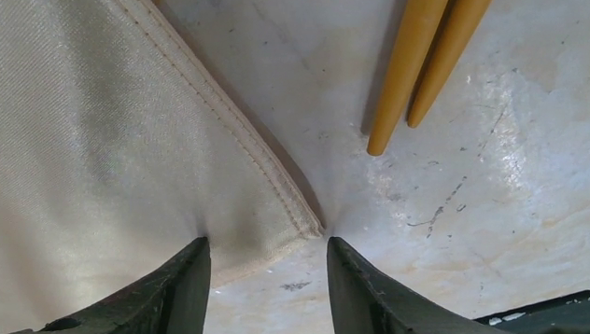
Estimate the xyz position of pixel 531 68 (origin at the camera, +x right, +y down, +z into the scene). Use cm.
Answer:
(6.2, -2.6, 10.9)

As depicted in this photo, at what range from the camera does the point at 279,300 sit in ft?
0.593

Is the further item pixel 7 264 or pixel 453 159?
pixel 7 264

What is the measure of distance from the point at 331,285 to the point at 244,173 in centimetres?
4.8

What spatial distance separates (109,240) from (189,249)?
0.042m

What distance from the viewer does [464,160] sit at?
0.426ft

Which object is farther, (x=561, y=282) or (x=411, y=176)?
(x=561, y=282)

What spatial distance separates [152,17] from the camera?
3.58 inches

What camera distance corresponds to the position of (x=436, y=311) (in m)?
0.082

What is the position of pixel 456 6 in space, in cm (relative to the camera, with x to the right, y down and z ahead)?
(3.6, -3.6, 9.3)

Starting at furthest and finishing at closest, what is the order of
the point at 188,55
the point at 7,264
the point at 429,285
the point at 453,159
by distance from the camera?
the point at 429,285
the point at 7,264
the point at 453,159
the point at 188,55

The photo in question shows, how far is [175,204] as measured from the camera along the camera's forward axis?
133 mm

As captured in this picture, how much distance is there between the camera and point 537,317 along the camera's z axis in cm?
20.7

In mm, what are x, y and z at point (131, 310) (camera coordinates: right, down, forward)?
(-33, 28, 77)

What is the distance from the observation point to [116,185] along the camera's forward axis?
12.6 cm

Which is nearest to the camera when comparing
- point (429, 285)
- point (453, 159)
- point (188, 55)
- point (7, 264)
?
point (188, 55)

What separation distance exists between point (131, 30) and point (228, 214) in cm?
6.7

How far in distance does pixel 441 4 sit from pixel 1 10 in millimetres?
97

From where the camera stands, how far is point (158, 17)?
9.1 centimetres

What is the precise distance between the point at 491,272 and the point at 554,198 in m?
0.047

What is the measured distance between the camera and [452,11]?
94 mm

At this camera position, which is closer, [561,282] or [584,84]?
[584,84]
